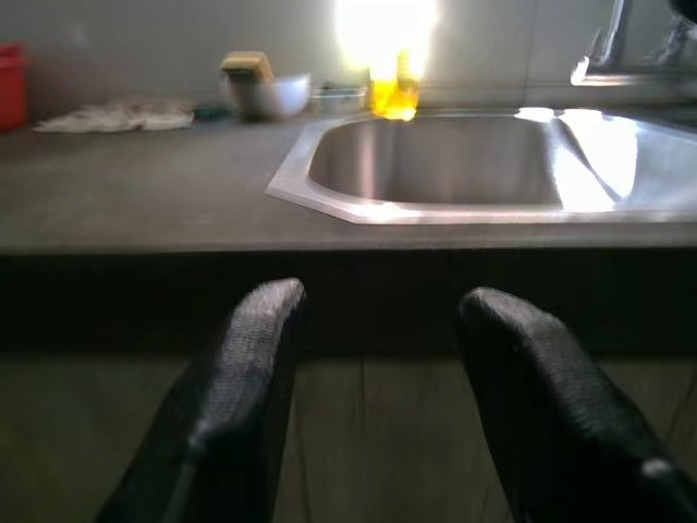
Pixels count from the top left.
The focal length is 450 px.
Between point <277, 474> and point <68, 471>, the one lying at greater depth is point <68, 471>.
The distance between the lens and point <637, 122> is 0.613 m.
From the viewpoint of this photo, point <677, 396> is 0.314 m away.
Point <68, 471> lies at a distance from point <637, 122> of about 0.782 m.
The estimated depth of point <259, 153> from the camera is 0.499 m.
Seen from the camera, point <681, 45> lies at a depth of 0.615 m.
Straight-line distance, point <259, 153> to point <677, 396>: 0.441 m.
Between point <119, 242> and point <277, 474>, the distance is 0.262 m.
